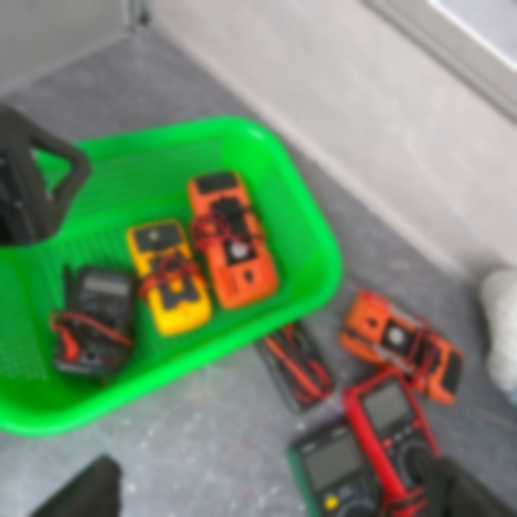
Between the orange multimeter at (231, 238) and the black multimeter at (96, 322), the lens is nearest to the black multimeter.
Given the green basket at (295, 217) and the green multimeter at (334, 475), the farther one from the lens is the green basket.
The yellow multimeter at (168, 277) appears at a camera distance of 37.9 centimetres.
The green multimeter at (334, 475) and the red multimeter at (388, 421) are 8.7 centimetres apart.
